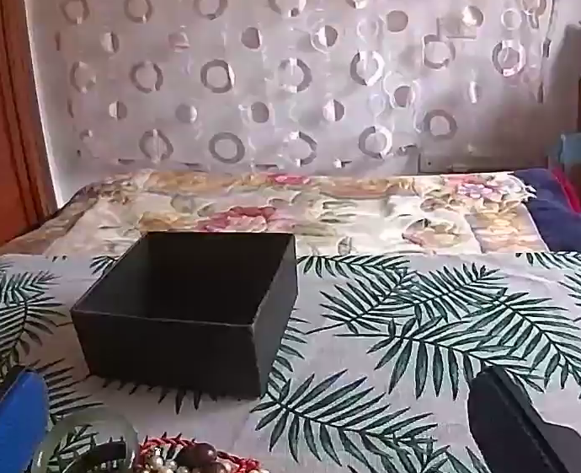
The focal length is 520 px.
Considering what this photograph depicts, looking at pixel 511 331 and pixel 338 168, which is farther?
pixel 338 168

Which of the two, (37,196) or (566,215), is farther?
(37,196)

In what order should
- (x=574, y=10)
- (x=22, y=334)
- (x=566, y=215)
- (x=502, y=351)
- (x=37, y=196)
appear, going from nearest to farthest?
(x=502, y=351) < (x=22, y=334) < (x=566, y=215) < (x=37, y=196) < (x=574, y=10)

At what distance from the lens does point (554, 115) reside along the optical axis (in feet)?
6.648

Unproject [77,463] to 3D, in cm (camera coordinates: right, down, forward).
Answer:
(-11.5, 12.6, 24.9)

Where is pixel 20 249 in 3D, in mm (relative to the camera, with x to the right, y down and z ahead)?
(-632, 34, 1102)

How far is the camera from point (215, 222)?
1.331m

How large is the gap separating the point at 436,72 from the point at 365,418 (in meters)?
2.006

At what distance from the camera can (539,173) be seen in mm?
1457

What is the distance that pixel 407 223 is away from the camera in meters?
1.255

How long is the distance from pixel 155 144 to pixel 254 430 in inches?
84.75

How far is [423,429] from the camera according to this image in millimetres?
279

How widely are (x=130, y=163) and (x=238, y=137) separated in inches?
21.13

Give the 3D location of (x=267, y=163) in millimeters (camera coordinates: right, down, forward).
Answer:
(-101, -324, 2283)

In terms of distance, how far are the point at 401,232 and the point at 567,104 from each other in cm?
136.7

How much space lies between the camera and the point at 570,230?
112.0 cm

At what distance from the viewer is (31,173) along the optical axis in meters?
1.425

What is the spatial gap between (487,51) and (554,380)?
198.6 centimetres

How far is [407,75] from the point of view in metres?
2.068

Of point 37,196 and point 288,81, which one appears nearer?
point 37,196

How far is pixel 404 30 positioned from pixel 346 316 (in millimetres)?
1889

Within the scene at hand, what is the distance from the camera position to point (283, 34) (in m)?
2.048

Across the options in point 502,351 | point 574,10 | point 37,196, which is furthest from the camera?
point 574,10
